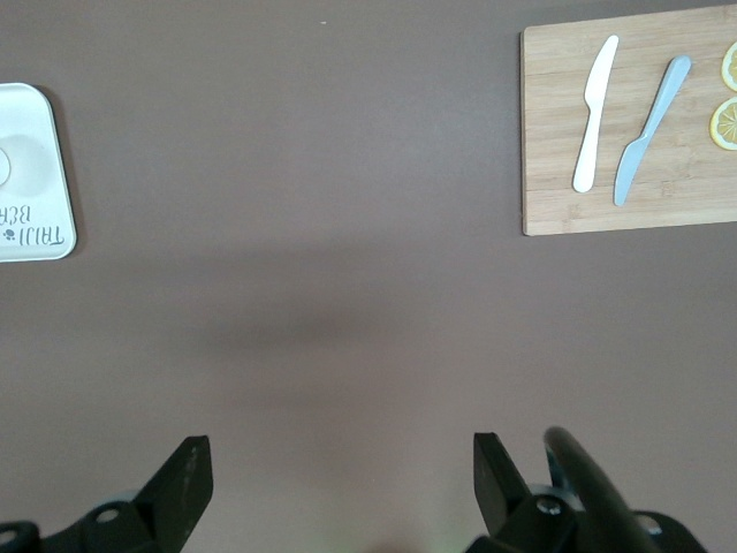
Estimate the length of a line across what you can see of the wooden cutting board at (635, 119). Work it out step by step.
Real size ≈ 21.5 cm
Opposite edges: (521, 121), (709, 118)
Size in pixels = √((709 - 521)² + (121 - 118)²) = 188 px
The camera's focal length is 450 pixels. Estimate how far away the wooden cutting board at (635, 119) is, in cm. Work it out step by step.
Depth = focal length × real size / size in pixels = 450 × 21.5 / 188 = 51.5 cm
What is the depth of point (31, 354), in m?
0.627
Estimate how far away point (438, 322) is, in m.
0.587
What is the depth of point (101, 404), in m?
0.637
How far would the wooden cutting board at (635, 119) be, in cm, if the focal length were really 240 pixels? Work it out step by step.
Depth = focal length × real size / size in pixels = 240 × 21.5 / 188 = 27.4 cm
